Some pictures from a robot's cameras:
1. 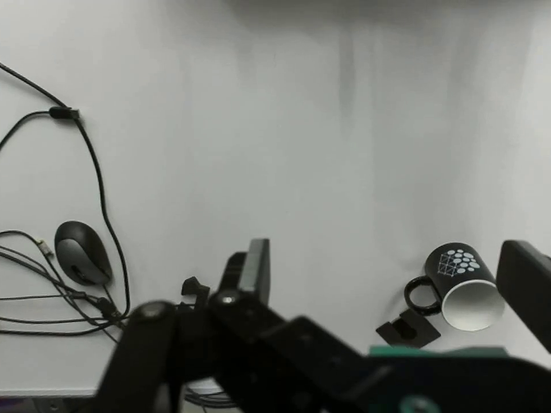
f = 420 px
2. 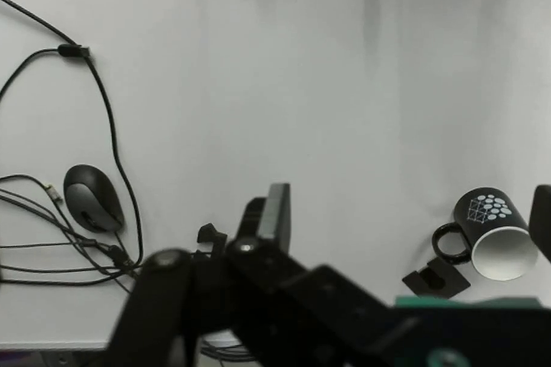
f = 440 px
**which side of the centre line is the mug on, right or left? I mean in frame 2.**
right

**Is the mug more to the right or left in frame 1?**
right

